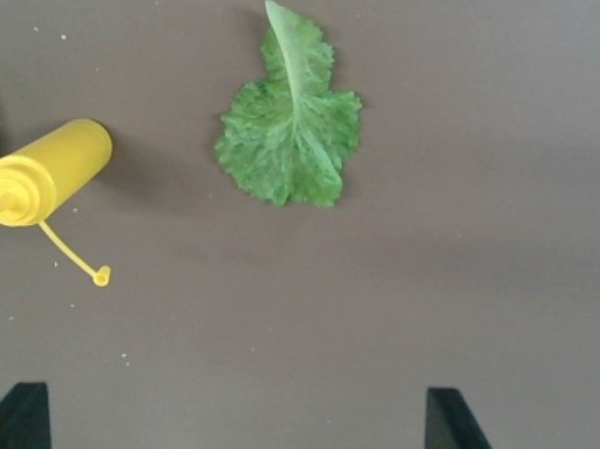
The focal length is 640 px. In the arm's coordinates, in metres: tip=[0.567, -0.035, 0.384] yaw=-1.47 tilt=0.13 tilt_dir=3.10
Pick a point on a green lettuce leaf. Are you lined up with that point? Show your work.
Green lettuce leaf: at (290, 131)
Going straight down, the gripper lands at: (276, 131)
Gap right in the picture: about 0.012 m
Gap up in the picture: about 0.000 m
Picture right, in the arm's axes = (cos(yaw), sin(yaw)) = (cos(-1.47), sin(-1.47)) = (0.101, -0.995)
Picture up, in the arm's axes = (-sin(yaw), cos(yaw)) = (0.995, 0.101)
Move = gap right * picture right + gap up * picture up = 0.012 * (0.101, -0.995) + 0.000 * (0.995, 0.101) = (0.001, -0.012) m
New position = tip + move = (0.567, -0.035) + (0.001, -0.012) = (0.568, -0.047) m
Distance to move = sqrt(0.001^2 + (-0.012)^2) = 0.012 m
Lined up (within 0.02 m)? 0.012 < 0.02, so yes
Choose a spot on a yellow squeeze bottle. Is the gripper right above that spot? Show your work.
Yellow squeeze bottle: at (33, 181)
Going straight down, the gripper lands at: (276, 131)
Gap right in the picture: about -0.149 m
Gap up in the picture: about -0.006 m
Picture right, in the arm's axes = (cos(yaw), sin(yaw)) = (cos(-1.47), sin(-1.47)) = (0.101, -0.995)
Picture up, in the arm's axes = (-sin(yaw), cos(yaw)) = (0.995, 0.101)
Move = gap right * picture right + gap up * picture up = -0.149 * (0.101, -0.995) + (-0.006) * (0.995, 0.101) = (-0.021, 0.148) m
New position = tip + move = (0.567, -0.035) + (-0.021, 0.148) = (0.546, 0.113) m
Distance to move = sqrt((-0.021)^2 + 0.148^2) = 0.149 m
Lined up (within 0.02 m)? 0.149 >= 0.02, so no
